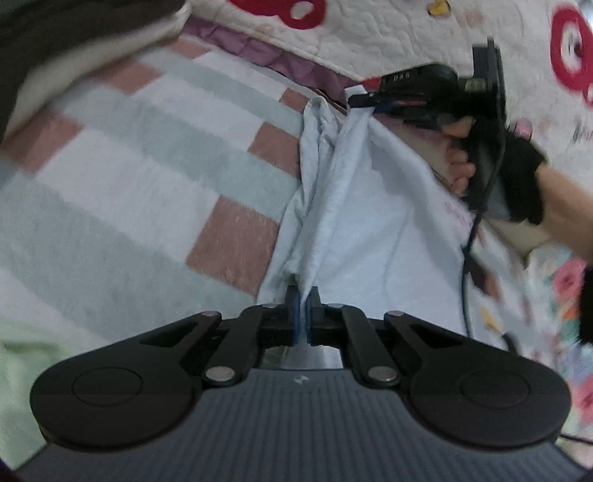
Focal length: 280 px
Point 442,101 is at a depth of 22 centimeters.
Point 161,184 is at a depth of 18 centimeters.
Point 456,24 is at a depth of 32 centimeters.
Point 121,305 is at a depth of 13 centimeters.
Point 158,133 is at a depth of 21 centimeters.
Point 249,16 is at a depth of 34 centimeters.
